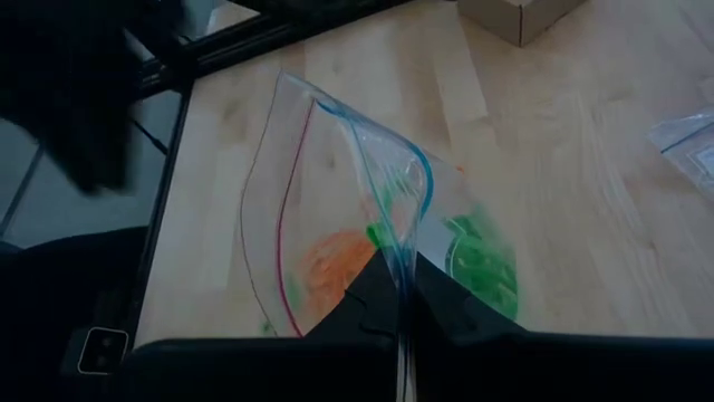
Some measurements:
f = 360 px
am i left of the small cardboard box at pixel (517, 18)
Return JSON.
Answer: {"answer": true}
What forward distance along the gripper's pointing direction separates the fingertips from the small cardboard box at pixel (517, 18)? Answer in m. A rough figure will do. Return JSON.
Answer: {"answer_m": 0.32}
